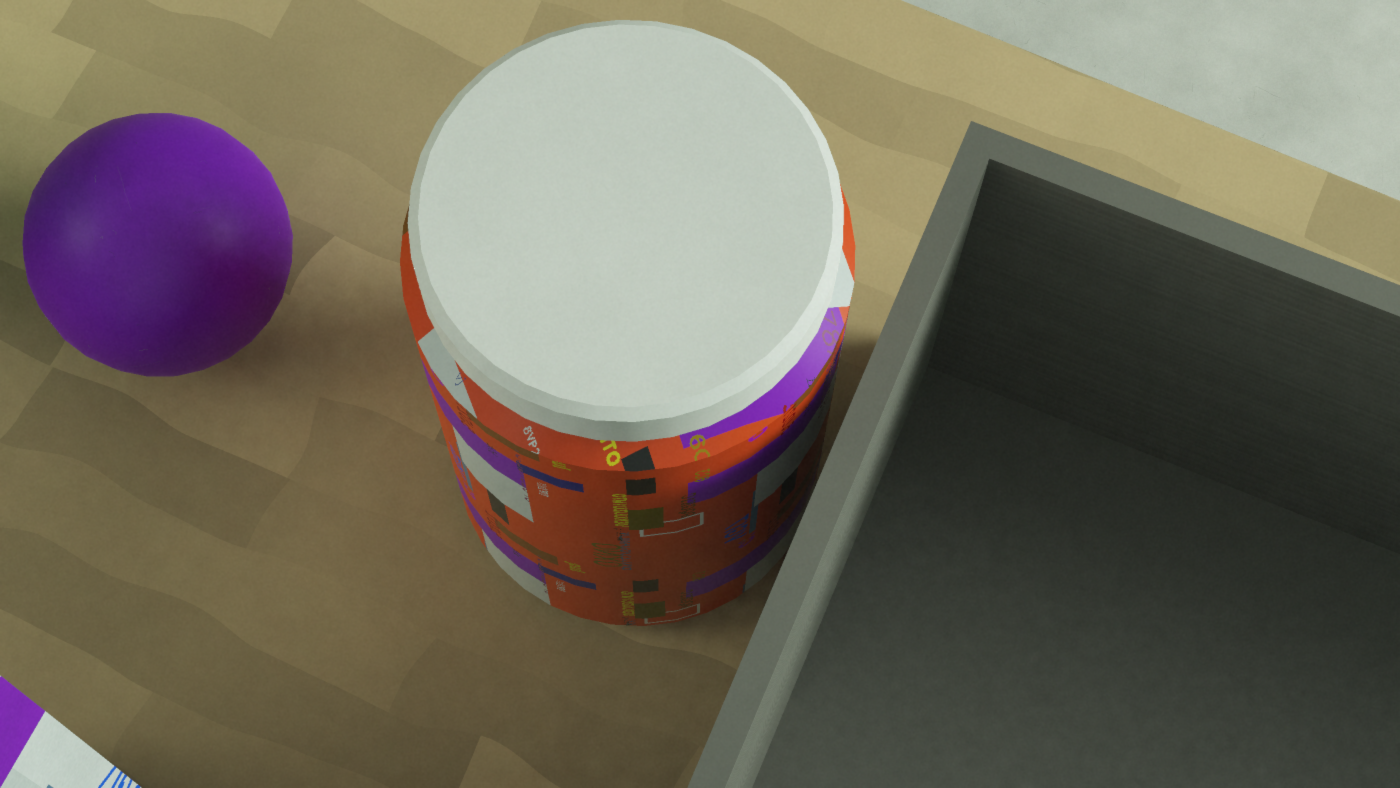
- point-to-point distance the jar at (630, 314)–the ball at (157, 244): 0.14 m
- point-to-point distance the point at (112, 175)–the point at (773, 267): 0.17 m
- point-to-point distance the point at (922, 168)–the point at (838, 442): 0.16 m
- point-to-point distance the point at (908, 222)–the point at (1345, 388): 0.13 m
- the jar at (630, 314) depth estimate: 0.41 m
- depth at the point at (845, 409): 0.56 m
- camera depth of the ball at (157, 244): 0.51 m
